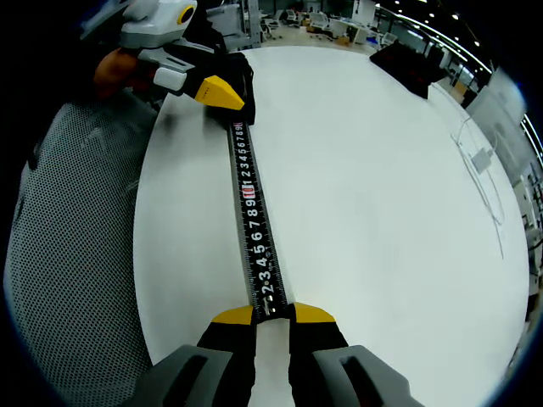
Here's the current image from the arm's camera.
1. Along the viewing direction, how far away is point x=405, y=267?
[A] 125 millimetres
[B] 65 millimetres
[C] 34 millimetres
A
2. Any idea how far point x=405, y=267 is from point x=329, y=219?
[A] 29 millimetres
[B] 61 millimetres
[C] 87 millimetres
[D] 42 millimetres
C
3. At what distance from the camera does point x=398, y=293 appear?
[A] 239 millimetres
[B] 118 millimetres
B
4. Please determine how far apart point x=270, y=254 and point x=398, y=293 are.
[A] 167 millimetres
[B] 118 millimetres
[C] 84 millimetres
B
